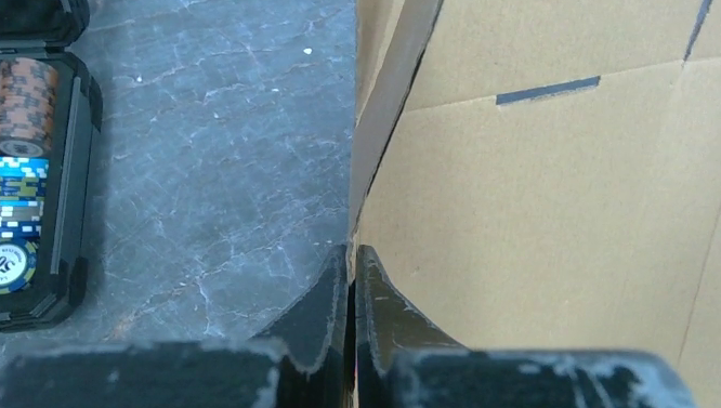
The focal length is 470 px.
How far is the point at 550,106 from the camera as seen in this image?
19.8 centimetres

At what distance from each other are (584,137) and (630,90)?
29mm

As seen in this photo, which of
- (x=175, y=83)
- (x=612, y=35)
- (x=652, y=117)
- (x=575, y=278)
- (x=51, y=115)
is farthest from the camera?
(x=175, y=83)

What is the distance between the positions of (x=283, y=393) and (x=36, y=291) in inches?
13.10

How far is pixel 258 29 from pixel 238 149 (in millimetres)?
133

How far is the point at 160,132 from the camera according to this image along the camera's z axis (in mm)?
405

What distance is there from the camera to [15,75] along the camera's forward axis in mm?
333

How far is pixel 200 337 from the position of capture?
352 mm

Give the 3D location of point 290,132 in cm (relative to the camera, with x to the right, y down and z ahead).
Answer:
(-6.3, -6.5, 42.1)

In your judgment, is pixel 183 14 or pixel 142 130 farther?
pixel 183 14

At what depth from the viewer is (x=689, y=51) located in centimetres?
20.4

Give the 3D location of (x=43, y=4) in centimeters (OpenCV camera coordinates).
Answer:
(-24.8, -15.6, 36.0)

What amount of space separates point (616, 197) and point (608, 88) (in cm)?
5.5

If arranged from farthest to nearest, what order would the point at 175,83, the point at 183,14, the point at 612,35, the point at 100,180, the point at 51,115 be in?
the point at 183,14 → the point at 175,83 → the point at 100,180 → the point at 51,115 → the point at 612,35

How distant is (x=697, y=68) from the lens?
208 mm

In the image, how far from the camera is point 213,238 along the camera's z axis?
0.379m

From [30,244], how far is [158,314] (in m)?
0.098

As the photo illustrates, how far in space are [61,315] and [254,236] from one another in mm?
144

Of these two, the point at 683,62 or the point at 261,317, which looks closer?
the point at 683,62

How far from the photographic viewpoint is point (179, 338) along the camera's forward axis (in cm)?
34.9

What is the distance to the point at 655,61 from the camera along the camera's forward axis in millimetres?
203

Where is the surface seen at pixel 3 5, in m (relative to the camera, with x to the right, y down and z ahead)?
(-0.276, -0.153, 0.355)

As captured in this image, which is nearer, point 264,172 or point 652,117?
point 652,117
